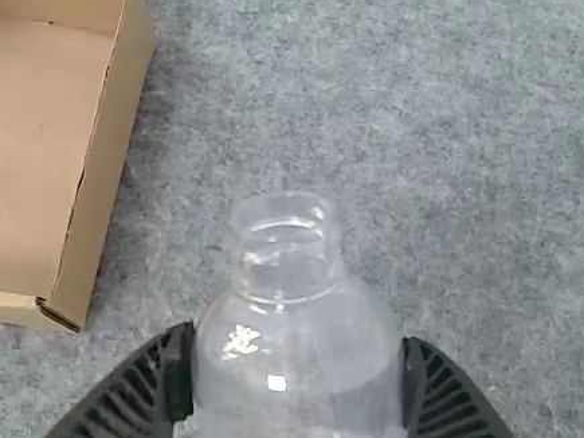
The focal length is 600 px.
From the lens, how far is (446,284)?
0.912 feet

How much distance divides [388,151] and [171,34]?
12.9cm

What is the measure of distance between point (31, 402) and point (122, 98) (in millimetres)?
136

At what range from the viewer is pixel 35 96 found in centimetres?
30.2

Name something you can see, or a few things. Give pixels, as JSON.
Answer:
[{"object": "clear topless plastic bottle", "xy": [286, 301]}]

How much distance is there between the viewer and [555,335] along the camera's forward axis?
27.2 centimetres

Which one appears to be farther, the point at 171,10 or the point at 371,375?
the point at 171,10

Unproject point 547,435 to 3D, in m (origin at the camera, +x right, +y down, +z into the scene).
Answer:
(0.109, 0.093, 0.255)

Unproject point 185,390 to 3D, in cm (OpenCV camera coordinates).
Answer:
(-2.3, 3.7, 12.9)

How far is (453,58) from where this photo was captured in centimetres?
32.5

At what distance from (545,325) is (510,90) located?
0.407 feet

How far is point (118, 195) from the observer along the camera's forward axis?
0.939 feet

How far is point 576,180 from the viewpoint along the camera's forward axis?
0.991ft

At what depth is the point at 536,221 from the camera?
0.29m

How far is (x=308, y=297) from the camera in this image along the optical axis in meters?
0.14

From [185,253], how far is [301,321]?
14.9cm

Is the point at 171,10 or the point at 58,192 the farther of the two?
the point at 171,10

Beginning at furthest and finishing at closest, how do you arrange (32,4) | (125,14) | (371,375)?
(32,4), (125,14), (371,375)
